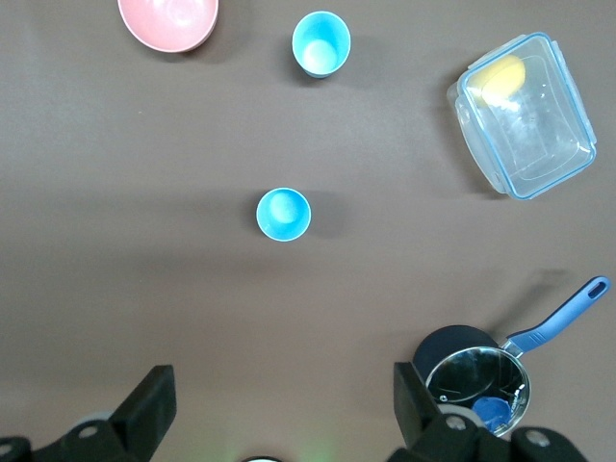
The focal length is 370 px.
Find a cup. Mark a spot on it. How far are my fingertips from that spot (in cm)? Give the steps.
Where the fingertips would meet: at (285, 368), depth ≈ 16.4 cm
Cup: at (321, 36), depth ≈ 53.8 cm
Ahead = object depth - fingertip depth = 53.8 - 16.4 = 37.4 cm
Right of the fingertips ≈ 2.8 cm
Down from the fingertips ≈ -34.5 cm
Total distance = √(ahead² + right² + down²) = √(37.4² + 2.8² + (-34.5)²) = 51.0 cm
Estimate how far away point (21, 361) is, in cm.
66.7
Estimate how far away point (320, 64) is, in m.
0.555
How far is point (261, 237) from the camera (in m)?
0.620
